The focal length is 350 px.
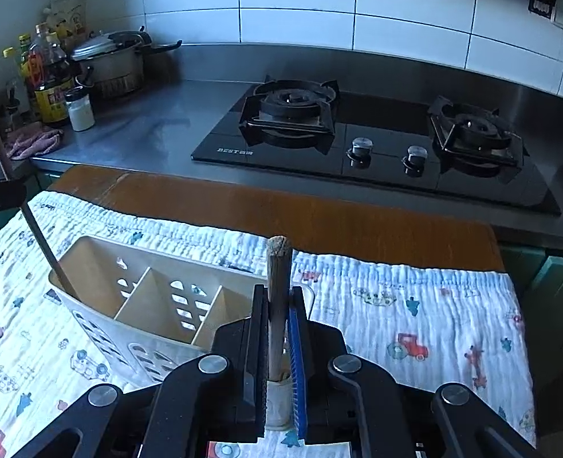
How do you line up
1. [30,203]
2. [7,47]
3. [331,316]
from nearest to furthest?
[331,316] < [30,203] < [7,47]

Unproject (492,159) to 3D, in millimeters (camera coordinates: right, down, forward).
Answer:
(461, -144, 661)

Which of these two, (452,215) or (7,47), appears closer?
(452,215)

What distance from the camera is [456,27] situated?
75.5 centimetres

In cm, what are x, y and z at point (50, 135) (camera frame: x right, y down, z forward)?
(-57.2, -22.4, 71.4)

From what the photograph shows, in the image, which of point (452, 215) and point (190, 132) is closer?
point (452, 215)

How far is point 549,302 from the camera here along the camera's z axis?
562mm

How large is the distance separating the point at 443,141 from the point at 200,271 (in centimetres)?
64.5

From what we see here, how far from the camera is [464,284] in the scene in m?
0.405

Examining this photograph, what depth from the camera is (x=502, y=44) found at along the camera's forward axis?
74.3 centimetres

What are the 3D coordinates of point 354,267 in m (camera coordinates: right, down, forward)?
(0.091, 0.049, 0.430)

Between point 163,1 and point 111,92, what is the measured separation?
1.088 ft

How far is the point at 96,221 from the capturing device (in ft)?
1.625

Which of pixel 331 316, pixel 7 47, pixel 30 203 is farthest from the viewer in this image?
pixel 7 47

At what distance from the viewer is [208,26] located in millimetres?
922

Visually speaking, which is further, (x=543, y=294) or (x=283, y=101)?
(x=283, y=101)

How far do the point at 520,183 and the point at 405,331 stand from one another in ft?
1.610

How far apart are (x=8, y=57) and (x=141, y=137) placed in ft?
1.804

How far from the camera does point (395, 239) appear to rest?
1.568ft

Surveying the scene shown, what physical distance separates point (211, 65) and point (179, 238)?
2.363 feet

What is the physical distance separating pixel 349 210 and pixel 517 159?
0.452 metres

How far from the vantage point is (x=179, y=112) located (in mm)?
835

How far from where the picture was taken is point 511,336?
13.46 inches
